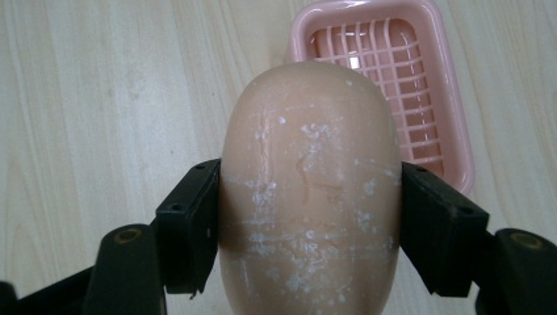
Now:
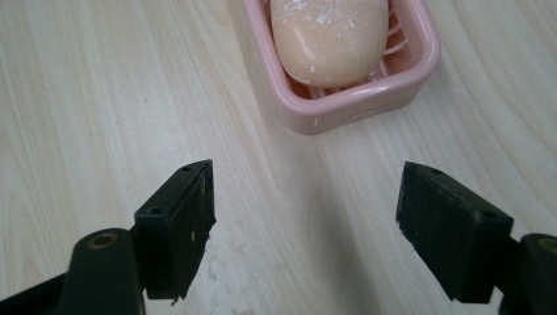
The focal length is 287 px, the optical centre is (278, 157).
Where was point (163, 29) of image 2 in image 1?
[199, 77]
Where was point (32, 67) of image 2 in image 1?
[51, 87]
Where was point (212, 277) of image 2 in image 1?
out of view
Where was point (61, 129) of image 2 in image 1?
[77, 161]
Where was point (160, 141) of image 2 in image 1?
hidden
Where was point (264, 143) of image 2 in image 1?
hidden
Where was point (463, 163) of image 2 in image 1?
hidden
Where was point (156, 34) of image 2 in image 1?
[191, 81]
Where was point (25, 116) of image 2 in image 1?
[39, 140]
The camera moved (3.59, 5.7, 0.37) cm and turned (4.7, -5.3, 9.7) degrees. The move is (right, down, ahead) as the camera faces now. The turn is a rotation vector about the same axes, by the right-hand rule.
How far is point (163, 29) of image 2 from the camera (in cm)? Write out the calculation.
Match in image 1: (199, 77)
Lens distortion: small
With the camera's turn undone = (199, 77) rotated by (-4.7, 5.3, -9.7) degrees = (218, 115)
Parallax in y = 115 - 29 = 86 px
Pixels from centre = 115 - 157 = -42 px
Depth = (focal length * move down - pixels from centre * move ahead) / parallax = (287 * 5.7 - (-42) * 0.37) / 86 = (1635.9 - (-15.54)) / 86 = 1651.44 / 86 = 19.2 cm
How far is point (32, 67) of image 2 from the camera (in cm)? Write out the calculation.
Match in image 1: (51, 87)
Lens distortion: small
With the camera's turn undone = (51, 87) rotated by (-4.7, 5.3, -9.7) degrees = (88, 149)
Parallax in y = 149 - 67 = 82 px
Pixels from centre = 149 - 157 = -8 px
Depth = (focal length * move down - pixels from centre * move ahead) / parallax = (287 * 5.7 - (-8) * 0.37) / 82 = (1635.9 - (-2.96)) / 82 = 1638.86 / 82 = 20.0 cm
